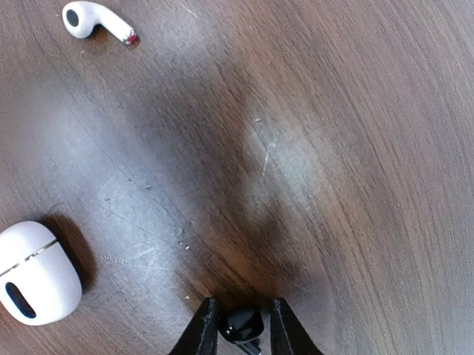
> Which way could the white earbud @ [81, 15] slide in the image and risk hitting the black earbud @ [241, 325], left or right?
Right.
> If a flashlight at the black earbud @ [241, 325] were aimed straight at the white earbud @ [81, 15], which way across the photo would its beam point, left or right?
Left.
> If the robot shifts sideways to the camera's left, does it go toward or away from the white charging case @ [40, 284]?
Toward.
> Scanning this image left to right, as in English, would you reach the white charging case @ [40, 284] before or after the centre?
Before.
